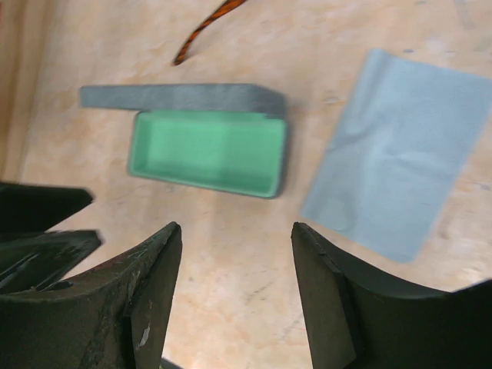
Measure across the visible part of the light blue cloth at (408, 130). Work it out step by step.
Physical span ≈ 13.6 cm
Endpoints: (359, 242), (436, 67)
Apparent span = √((436 - 359)² + (242 - 67)²) = 191 px
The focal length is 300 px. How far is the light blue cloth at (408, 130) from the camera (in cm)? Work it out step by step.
Depth = focal length × physical span / apparent span = 300 × 13.6 / 191 = 21.4 cm
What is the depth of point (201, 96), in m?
0.19
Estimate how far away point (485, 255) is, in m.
0.19
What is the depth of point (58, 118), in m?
0.38
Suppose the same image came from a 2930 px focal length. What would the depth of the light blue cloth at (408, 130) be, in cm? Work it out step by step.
Depth = focal length × physical span / apparent span = 2930 × 13.6 / 191 = 208.6 cm
